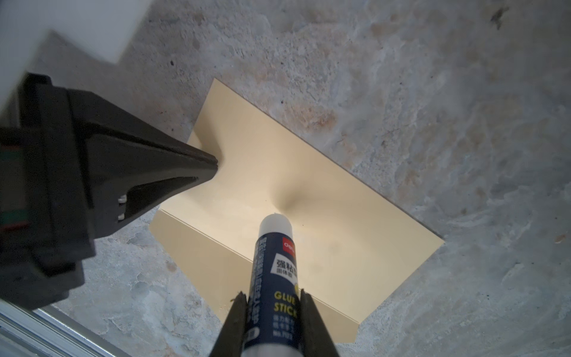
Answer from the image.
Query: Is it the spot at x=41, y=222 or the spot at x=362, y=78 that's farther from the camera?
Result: the spot at x=362, y=78
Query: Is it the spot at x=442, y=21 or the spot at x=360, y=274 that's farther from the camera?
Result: the spot at x=360, y=274
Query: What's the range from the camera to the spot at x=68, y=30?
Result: 0.133 metres
